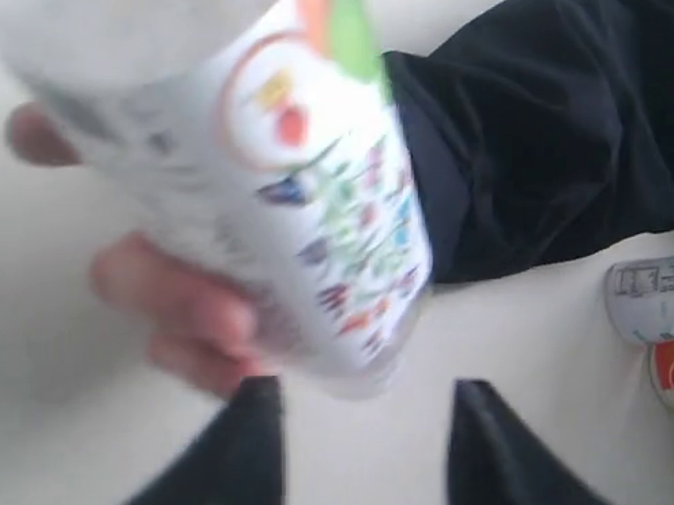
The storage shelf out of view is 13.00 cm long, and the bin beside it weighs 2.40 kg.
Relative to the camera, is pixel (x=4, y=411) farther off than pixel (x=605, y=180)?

no

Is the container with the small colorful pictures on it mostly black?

No, it's mostly white

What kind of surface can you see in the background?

It is a plain, pale, whitish surface.

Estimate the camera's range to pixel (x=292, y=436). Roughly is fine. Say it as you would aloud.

three hundred fourteen millimetres

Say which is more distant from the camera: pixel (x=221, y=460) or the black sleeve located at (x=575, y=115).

the black sleeve located at (x=575, y=115)

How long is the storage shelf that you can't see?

The storage shelf is 13.00 cm long.

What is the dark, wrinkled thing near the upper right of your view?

Black fabric, likely a sleeve

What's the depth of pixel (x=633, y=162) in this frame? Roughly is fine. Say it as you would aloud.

three hundred sixty millimetres

